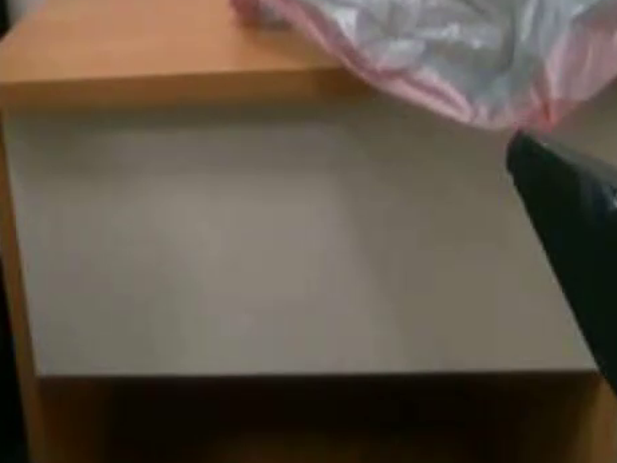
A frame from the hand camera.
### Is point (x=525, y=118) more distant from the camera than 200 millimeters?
yes

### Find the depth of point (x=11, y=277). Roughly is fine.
About 395 millimeters from the camera.

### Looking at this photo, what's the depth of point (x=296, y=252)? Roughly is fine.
Approximately 402 millimeters.

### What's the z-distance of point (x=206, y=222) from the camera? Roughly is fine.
The camera is 389 millimeters from point (x=206, y=222).

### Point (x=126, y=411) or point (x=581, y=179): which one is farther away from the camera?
Looks like point (x=126, y=411).

